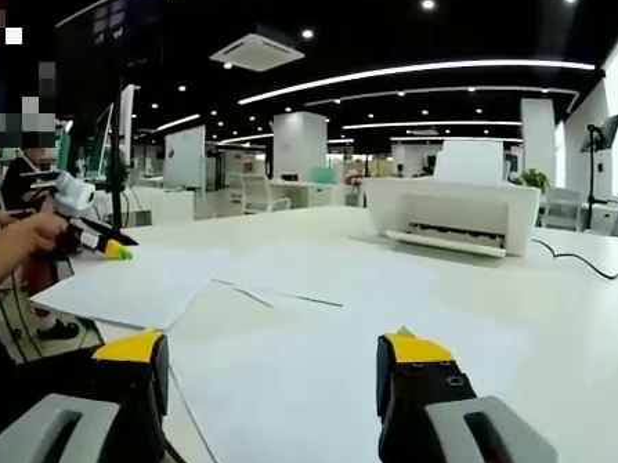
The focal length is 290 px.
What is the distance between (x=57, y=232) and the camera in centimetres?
37.8

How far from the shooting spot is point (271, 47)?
3012 mm

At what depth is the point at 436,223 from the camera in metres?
0.650

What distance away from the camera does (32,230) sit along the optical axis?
345 millimetres

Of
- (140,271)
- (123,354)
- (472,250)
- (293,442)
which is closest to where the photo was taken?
(123,354)

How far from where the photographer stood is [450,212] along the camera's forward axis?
602mm

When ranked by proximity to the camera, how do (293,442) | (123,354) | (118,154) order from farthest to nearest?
(118,154)
(293,442)
(123,354)

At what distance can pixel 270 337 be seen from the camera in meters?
0.258

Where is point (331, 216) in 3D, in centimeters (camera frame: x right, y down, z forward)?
(8.1, -5.5, 106.3)

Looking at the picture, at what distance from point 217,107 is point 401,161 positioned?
145.81 inches

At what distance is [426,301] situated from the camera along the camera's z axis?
13.23 inches

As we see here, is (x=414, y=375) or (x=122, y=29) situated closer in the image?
(x=414, y=375)

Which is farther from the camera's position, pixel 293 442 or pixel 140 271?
pixel 140 271

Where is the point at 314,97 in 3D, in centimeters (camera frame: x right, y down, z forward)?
(15.1, -249.4, 505.0)

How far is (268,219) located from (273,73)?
4.374 m

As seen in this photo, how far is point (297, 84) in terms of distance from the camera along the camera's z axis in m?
4.606

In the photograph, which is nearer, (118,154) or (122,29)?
(122,29)

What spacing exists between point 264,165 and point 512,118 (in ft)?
17.857

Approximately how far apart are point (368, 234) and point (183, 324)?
562 mm

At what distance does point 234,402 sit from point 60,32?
4.665ft

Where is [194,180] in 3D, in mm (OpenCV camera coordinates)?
(-1119, -495, 2667)

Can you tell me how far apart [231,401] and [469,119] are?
255.08 inches

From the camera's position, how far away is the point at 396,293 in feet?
1.203
